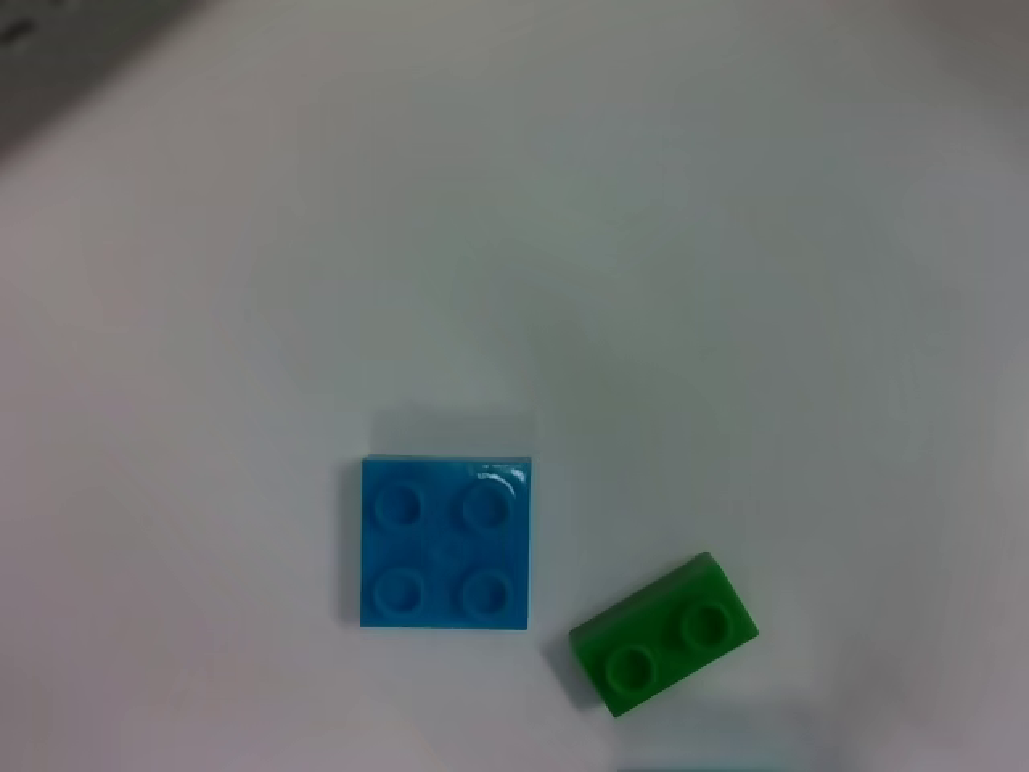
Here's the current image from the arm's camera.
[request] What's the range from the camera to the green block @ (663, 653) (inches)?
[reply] Approximately 7.0 inches.
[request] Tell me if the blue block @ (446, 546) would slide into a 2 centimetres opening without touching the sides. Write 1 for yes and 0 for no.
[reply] 0
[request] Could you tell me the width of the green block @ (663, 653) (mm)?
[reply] 17 millimetres wide.
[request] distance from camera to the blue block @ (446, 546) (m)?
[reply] That's 0.180 metres.
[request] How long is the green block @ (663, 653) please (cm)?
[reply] 3.1 centimetres end to end.
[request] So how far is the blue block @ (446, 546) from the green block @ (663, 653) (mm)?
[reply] Roughly 44 millimetres.
